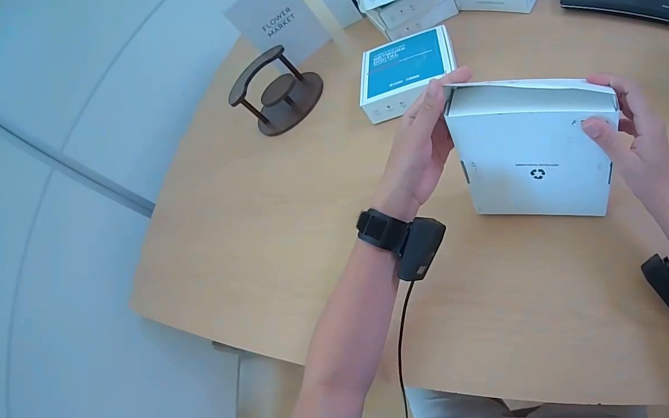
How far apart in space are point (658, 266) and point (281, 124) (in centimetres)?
77.1

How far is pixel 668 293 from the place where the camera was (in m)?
0.238

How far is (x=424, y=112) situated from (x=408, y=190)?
8.7 cm

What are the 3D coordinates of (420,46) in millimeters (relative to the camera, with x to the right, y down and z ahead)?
(144, -312, 601)

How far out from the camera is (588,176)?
0.310 metres

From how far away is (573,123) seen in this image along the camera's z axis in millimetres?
271

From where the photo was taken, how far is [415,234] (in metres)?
0.357

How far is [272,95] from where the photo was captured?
2.609 ft

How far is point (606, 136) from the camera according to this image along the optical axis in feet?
0.812

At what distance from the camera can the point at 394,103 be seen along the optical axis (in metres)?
0.590

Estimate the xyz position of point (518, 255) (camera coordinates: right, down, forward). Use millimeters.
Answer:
(226, 53, 387)

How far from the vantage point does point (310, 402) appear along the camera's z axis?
1.116 ft

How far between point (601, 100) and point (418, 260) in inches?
9.95

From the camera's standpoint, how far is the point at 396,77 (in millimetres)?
596

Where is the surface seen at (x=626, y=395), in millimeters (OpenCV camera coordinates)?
(327, 207, 252)

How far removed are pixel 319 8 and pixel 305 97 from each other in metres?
0.262

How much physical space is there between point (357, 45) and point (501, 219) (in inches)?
23.98
